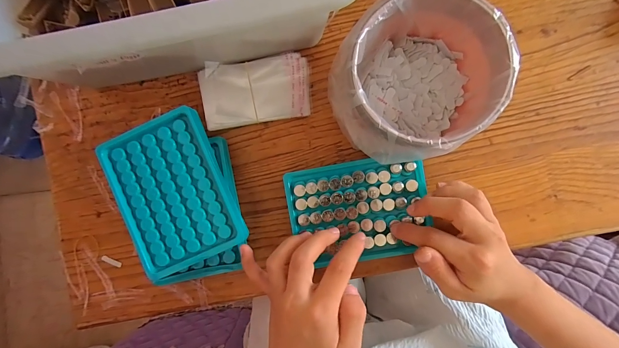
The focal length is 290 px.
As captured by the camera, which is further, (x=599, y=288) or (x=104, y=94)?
(x=599, y=288)

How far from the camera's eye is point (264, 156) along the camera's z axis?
0.973 ft

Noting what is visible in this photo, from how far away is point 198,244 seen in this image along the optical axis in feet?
0.844

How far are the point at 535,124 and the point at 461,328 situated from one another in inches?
8.70

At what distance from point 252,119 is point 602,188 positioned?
34.5 cm

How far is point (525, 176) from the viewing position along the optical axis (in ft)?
0.920

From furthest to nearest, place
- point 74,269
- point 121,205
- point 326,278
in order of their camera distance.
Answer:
point 74,269 > point 121,205 > point 326,278

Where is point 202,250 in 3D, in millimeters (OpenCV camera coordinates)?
(-95, 68, 257)

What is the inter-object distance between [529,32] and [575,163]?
134 mm

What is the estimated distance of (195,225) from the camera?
25.7 cm

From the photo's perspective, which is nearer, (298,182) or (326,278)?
(326,278)

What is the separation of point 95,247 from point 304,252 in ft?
0.786

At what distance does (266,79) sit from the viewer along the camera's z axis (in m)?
0.290

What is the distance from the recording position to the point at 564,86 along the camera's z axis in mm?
280

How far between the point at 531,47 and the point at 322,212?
261 millimetres

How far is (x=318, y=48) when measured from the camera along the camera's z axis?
0.294 m

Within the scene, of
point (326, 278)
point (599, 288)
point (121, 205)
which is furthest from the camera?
point (599, 288)

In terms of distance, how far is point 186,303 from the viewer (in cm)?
29.8

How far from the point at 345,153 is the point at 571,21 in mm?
251

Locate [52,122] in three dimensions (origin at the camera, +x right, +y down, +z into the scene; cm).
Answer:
(-26.9, -5.4, 30.3)

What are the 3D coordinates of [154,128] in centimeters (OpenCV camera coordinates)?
(-13.8, -4.0, 25.9)

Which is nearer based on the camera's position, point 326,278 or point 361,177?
point 326,278

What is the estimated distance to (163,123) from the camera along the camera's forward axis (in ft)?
0.848
